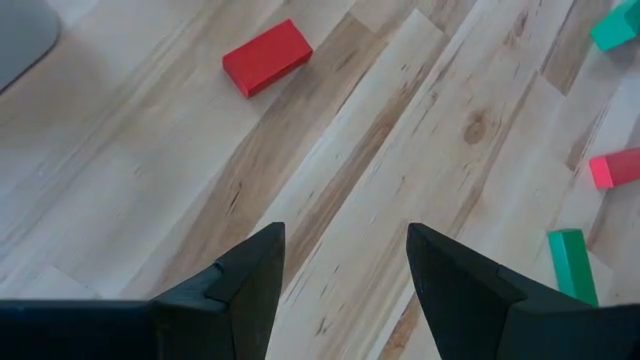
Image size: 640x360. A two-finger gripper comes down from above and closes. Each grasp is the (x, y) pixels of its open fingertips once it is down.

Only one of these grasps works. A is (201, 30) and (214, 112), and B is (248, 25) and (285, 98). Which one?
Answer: B

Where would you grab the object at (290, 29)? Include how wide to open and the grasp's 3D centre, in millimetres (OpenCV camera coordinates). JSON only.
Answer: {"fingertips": [[246, 33], [288, 90]], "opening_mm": 54, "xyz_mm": [-42, -92, 246]}

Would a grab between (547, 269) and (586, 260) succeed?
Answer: Yes

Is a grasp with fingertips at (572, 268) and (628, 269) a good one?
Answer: No

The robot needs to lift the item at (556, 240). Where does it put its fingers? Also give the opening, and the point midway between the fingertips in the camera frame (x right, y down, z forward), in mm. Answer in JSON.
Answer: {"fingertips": [[538, 268], [597, 274]], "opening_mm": 70, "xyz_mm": [227, 81, 295]}

